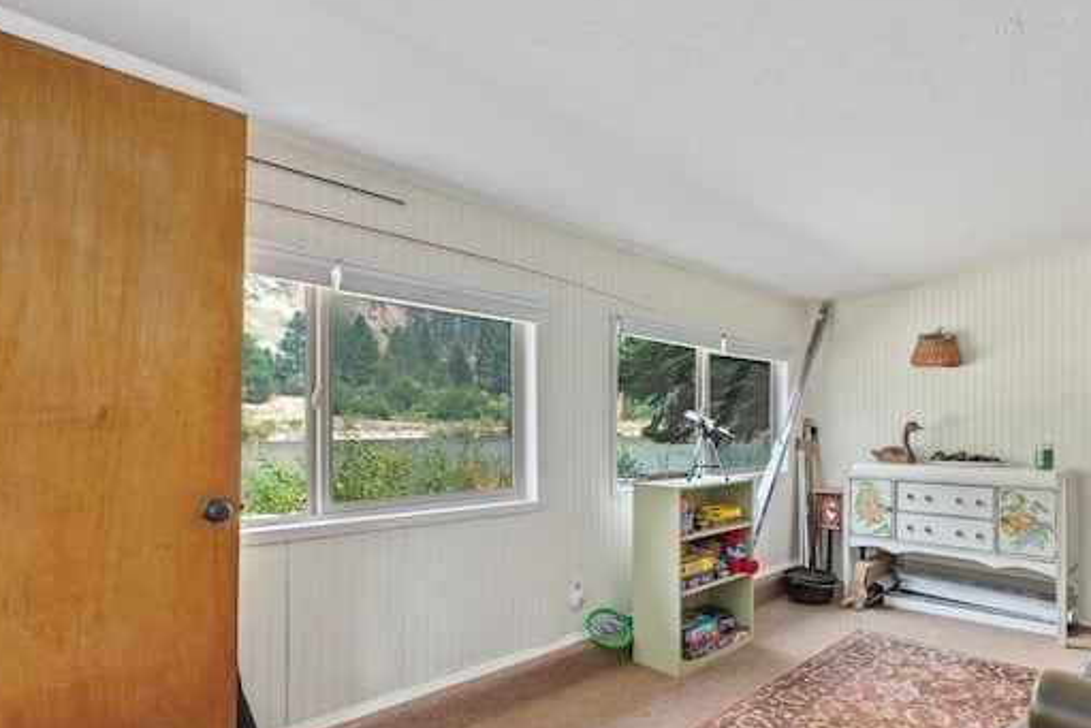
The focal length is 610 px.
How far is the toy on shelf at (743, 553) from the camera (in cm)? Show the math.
Edges: (741, 530), (741, 573)
Actual span ≈ 22.3 cm
Span in the image = 573 - 530 = 43 px
Distance from the camera = focal length * actual span / span in the image = 610 * 22.3 / 43 = 316.3 cm
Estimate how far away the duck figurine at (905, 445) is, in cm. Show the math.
Edges: (879, 462), (922, 426)
Actual span ≈ 35.6 cm
Span in the image = sqrt((922 - 879)^2 + (462 - 426)^2) = 56 px
Distance from the camera = focal length * actual span / span in the image = 610 * 35.6 / 56 = 387.8 cm
